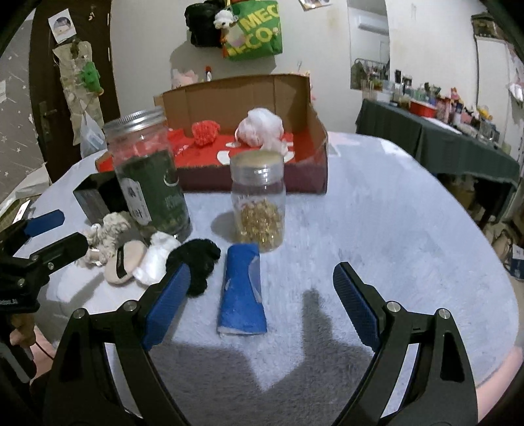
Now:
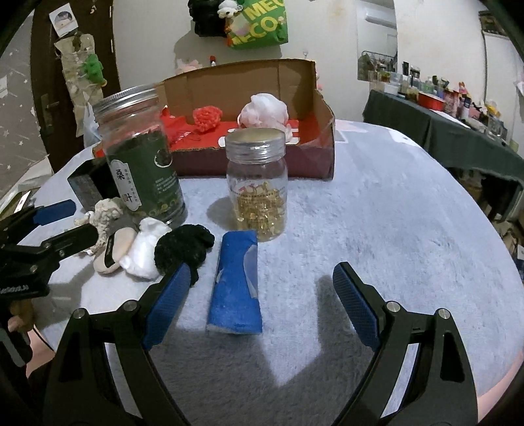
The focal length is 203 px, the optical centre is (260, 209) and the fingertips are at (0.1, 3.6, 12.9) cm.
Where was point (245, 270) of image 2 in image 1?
[250, 279]
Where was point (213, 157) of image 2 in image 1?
[215, 174]
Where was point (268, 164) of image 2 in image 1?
[269, 185]
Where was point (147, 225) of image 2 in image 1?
[158, 239]
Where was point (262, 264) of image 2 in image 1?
[264, 273]
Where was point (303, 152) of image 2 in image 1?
[299, 169]
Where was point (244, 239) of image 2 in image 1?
[248, 251]
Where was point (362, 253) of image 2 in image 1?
[353, 261]
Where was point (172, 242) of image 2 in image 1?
[184, 255]
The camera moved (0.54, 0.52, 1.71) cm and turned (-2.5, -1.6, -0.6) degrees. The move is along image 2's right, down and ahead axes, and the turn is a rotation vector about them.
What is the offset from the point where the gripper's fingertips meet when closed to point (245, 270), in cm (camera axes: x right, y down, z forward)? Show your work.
Match in image 1: (250, 279)
Lens distortion: small
Corrected for the turn = (250, 279) rotated by (2.5, 1.6, 0.6) degrees = (255, 269)
Shift in x = 255 − 245 = 10 px
Pixels from centre = 255 − 260 = -5 px
Depth = (focal length × move right − pixels from centre × move ahead) ÷ shift = (203 × 0.54 − (-5) × 1.71) ÷ 10 = (109.62 − (-8.55)) ÷ 10 = 118.17 ÷ 10 = 11.8 cm
Right of the camera = (x − centre x) × depth ÷ focal length = (245 − 260) × 11.8 ÷ 203 = -0.9 cm
Down from the camera = (y − centre y) × depth ÷ focal length = (270 − 209) × 11.8 ÷ 203 = 3.5 cm
Offset = (right, down, depth) − fingertips = (-0.9, 3.5, 11.8) − (0.1, 3.6, 12.9) = (-1.0, -0.1, -1.1) cm
Is that point where the fingertips would close? yes
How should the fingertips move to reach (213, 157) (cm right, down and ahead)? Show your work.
Match in image 1: (215, 174)
Lens distortion: small
Corrected for the turn = (215, 174) rotated by (2.5, 1.6, 0.6) degrees = (221, 165)
Shift in x = 221 − 213 = 8 px, too small to triangulate
Depth by eye ≈ 21.0 cm
Right of the camera ≈ -5.0 cm
Down from the camera ≈ -5.6 cm
Offset = (right, down, depth) − fingertips = (-5.0, -5.6, 21.0) − (0.1, 3.6, 12.9) = (-5.1, -9.2, 8.1) cm
Is that point where the fingertips would close? no
